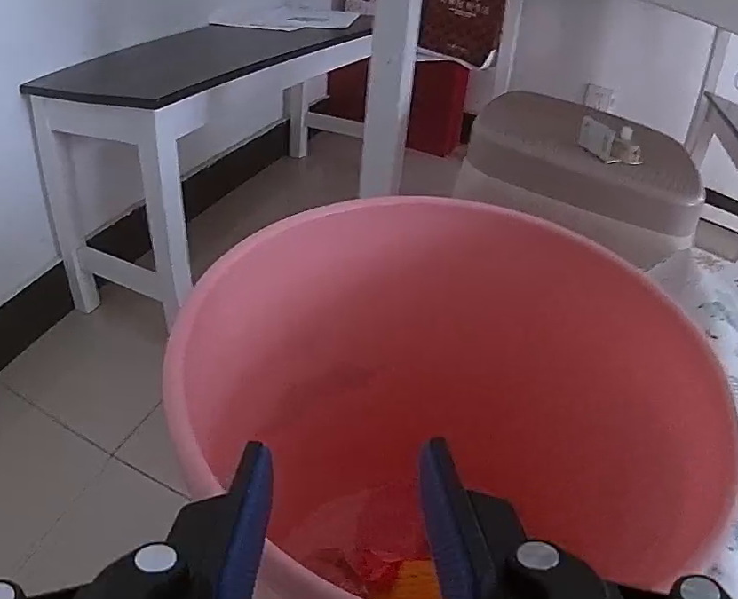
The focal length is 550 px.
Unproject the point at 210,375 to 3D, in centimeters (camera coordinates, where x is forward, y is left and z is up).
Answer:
(20.3, 6.1, -2.9)

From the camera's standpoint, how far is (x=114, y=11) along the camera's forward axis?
82.0 cm

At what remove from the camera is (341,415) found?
320 mm

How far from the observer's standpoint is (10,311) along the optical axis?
807mm

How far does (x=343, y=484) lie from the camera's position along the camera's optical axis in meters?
0.332

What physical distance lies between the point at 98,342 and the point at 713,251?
1596 mm

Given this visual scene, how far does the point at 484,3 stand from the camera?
139.0 centimetres

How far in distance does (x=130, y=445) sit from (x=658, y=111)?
1695 millimetres

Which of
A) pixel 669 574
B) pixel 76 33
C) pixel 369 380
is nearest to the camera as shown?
pixel 669 574

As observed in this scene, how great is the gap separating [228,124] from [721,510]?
4.508ft

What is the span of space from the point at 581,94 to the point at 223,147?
110.7cm

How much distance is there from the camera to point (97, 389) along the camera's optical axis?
2.702 feet

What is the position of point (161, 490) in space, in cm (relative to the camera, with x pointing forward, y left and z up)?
(70.0, 29.2, -26.8)

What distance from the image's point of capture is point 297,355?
0.920 ft

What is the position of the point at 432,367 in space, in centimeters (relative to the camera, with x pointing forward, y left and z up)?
(31.5, -3.7, -4.0)

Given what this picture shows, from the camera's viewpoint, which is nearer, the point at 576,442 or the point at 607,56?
the point at 576,442

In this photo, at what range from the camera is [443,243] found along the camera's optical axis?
11.21 inches

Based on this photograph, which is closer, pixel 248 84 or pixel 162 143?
pixel 162 143

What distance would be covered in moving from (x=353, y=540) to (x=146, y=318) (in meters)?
0.782

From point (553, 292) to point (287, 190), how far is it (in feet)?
4.065

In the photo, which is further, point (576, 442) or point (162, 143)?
point (162, 143)

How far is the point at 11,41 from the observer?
64.2 centimetres

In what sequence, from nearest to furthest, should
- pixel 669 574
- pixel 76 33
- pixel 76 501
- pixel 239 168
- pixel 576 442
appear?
pixel 669 574
pixel 576 442
pixel 76 501
pixel 76 33
pixel 239 168
